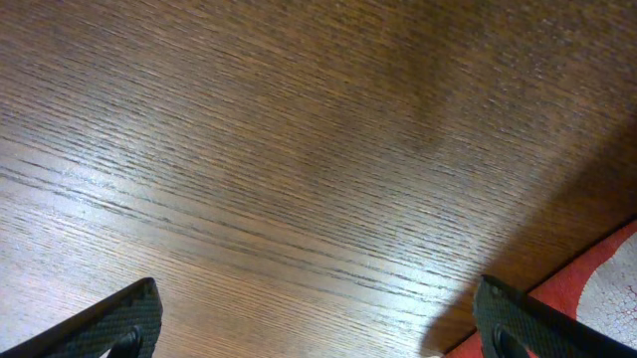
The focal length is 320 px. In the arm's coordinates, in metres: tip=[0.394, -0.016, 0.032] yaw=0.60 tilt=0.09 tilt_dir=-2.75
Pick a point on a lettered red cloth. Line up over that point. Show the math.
Lettered red cloth: at (589, 291)
Going straight down, the gripper lands at: (326, 220)
Offset right in the image ≈ 0.105 m
Offset up in the image ≈ -0.021 m
Image right, in the arm's axes = (cos(yaw), sin(yaw)) = (cos(0.60), sin(0.60)) = (0.825, 0.565)
Image up, in the arm's axes = (-sin(yaw), cos(yaw)) = (-0.565, 0.825)
Move = offset right × image right + offset up × image up = 0.105 × (0.825, 0.565) + (-0.021) × (-0.565, 0.825) = (0.098, 0.042) m
New position = tip + move = (0.394, -0.016) + (0.098, 0.042) = (0.492, 0.026) m
Length of the move = √(0.098² + 0.042²) = 0.107 m
Lined up to begin with (within 0.02 m)? 0.107 ≥ 0.02, so no
